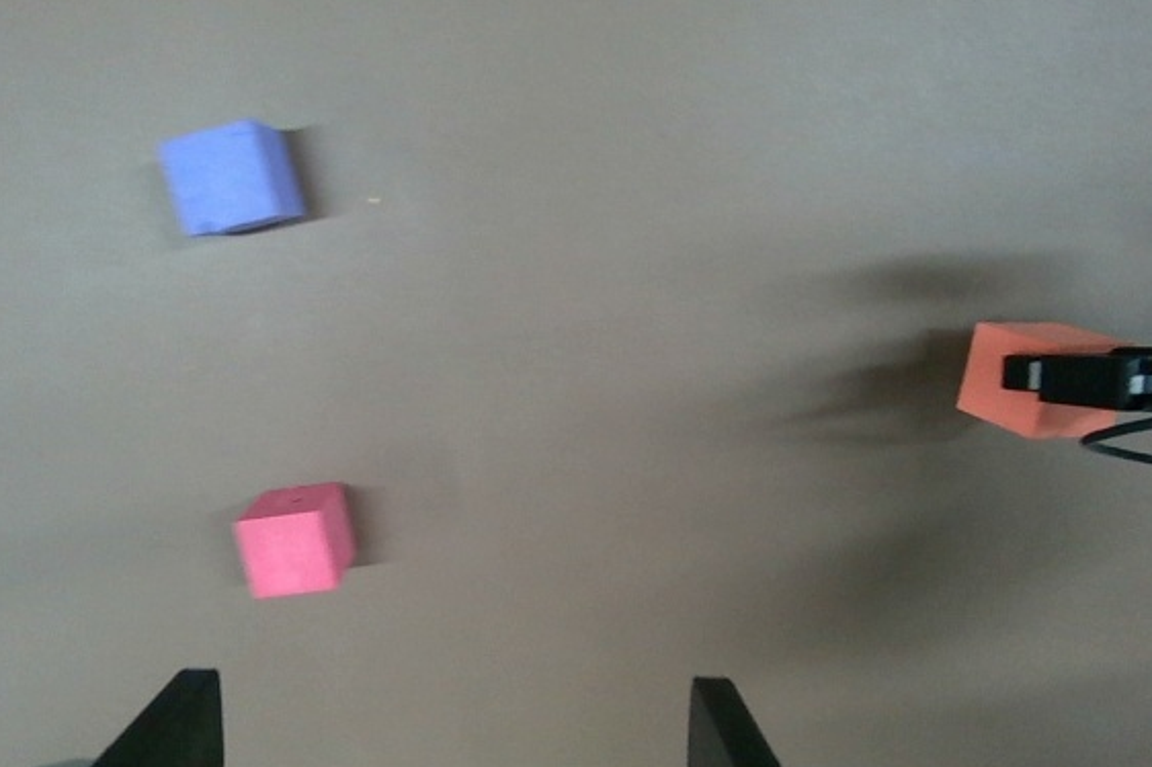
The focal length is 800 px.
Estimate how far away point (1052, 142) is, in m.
0.52
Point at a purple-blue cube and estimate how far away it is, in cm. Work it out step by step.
Location: (230, 179)
Edge pixels: (168, 195), (293, 164)
Size in pixels = √((293 − 168)² + (195 − 164)²) = 129 px
Real size ≈ 8.3 cm
Depth = focal length × real size ÷ size in pixels = 800 × 8.3 ÷ 129 = 51.5 cm
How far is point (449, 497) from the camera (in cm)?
59.5
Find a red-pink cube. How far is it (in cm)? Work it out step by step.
Location: (294, 540)
Edge pixels: (238, 548), (356, 533)
Size in pixels = √((356 − 238)² + (548 − 533)²) = 119 px
Real size ≈ 8.7 cm
Depth = focal length × real size ÷ size in pixels = 800 × 8.7 ÷ 119 = 58.5 cm
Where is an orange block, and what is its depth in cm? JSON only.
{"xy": [986, 384], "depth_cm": 49.9}
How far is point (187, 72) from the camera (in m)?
0.52
